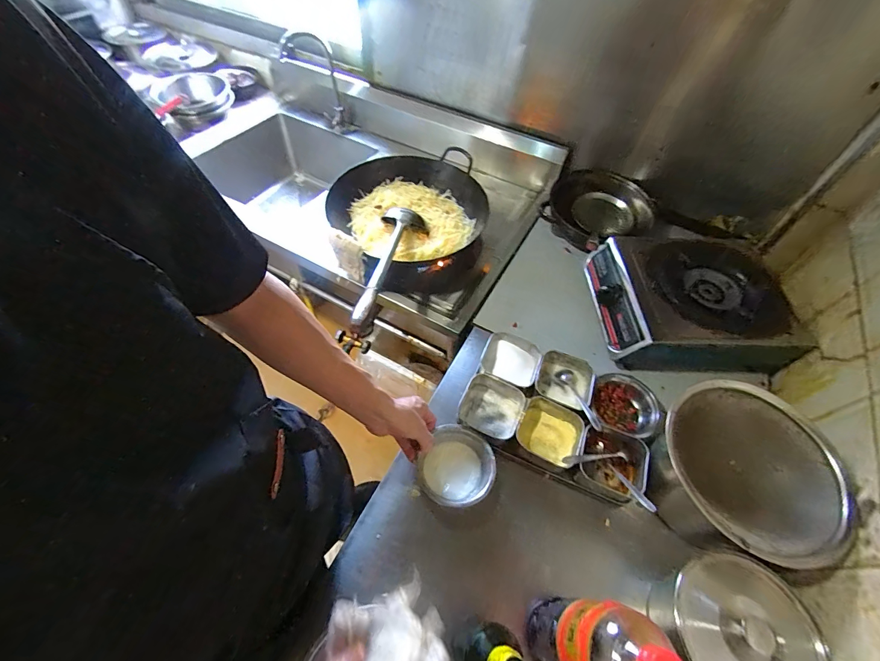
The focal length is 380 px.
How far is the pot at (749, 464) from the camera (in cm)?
57.8
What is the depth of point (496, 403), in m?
0.663
